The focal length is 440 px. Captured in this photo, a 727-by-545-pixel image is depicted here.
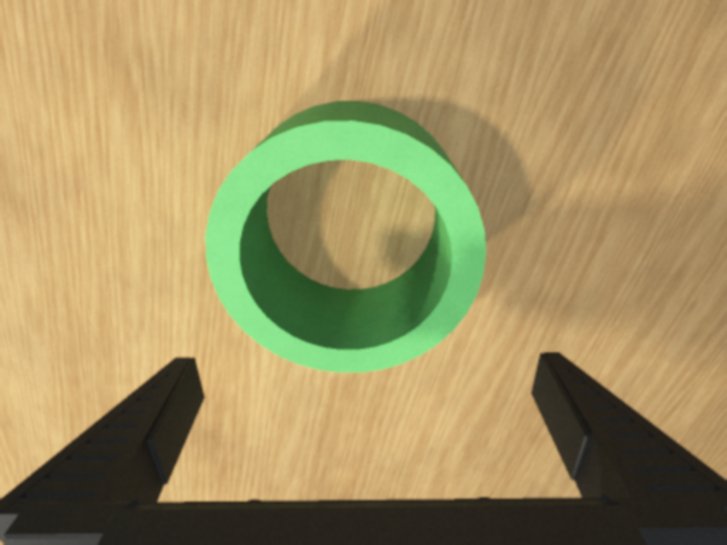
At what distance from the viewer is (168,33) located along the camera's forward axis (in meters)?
0.166

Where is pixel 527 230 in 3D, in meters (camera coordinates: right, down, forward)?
(0.075, -0.019, 0.202)

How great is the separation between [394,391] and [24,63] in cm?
22.5

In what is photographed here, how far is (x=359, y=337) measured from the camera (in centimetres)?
18.3

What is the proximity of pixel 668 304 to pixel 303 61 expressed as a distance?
20.6 cm

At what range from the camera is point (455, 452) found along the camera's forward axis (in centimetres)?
27.2

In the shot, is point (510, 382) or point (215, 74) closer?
point (215, 74)

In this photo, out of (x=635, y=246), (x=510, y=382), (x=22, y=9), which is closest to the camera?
(x=22, y=9)

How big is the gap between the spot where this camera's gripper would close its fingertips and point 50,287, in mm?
191

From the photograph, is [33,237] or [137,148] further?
[33,237]

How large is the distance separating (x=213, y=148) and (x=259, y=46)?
0.148 ft

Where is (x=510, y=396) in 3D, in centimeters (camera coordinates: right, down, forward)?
(8.3, 7.0, 25.0)

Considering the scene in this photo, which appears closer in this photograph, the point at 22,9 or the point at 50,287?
the point at 22,9

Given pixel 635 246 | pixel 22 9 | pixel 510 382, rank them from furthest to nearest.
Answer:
pixel 510 382 > pixel 635 246 > pixel 22 9

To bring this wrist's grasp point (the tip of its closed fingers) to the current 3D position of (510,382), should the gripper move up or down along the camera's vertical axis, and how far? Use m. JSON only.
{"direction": "down", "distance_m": 0.034}

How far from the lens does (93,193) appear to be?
0.197 meters

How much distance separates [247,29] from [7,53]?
95 mm

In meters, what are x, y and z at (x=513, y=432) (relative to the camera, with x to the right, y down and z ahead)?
(0.089, 0.095, 0.263)

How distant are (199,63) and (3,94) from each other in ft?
0.270

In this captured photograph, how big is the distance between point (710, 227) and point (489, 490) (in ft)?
0.657

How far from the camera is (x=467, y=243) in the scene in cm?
15.3

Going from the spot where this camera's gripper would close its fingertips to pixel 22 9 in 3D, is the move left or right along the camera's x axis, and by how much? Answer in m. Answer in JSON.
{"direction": "left", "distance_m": 0.128}

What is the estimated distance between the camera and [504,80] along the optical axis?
17.2 cm

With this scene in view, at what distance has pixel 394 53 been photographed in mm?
168

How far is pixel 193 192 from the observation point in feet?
0.642

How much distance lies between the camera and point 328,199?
0.644 feet

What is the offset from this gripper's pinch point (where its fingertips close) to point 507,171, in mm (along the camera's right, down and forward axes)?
(61, -70, 74)
